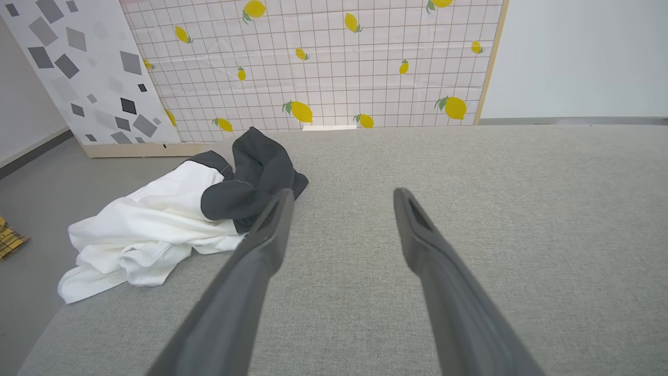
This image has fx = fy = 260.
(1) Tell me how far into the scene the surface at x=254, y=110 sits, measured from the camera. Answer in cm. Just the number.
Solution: 100.6
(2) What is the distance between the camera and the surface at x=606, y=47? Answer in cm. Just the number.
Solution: 94.8
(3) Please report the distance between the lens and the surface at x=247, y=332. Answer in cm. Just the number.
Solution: 6.6
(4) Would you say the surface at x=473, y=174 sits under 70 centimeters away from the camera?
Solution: yes
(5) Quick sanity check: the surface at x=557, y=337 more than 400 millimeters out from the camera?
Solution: no
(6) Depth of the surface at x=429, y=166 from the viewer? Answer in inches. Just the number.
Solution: 14.4
